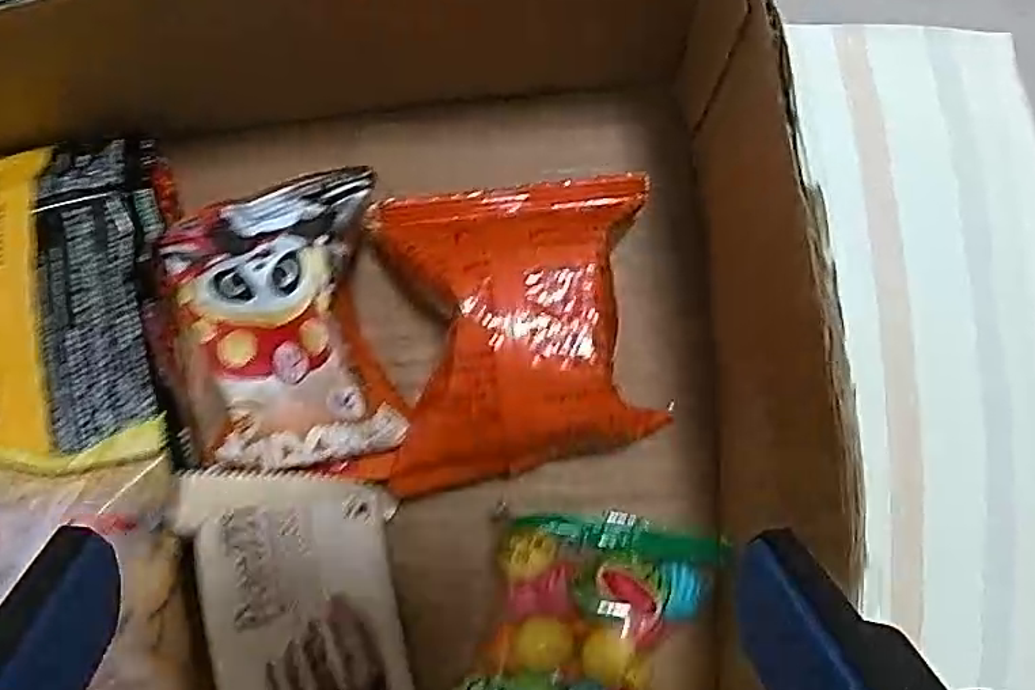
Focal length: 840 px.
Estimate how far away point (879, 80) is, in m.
0.272
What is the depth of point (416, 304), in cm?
27.2
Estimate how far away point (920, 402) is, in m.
0.255
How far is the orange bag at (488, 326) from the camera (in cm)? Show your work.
Physical size ≈ 8.5 cm
Edge pixels: (473, 192), (505, 477)
Size in pixels = √((505 - 473)² + (477 - 192)²) = 287 px
Distance = focal length × physical size / size in pixels = 840 × 8.5 / 287 = 24.9 cm
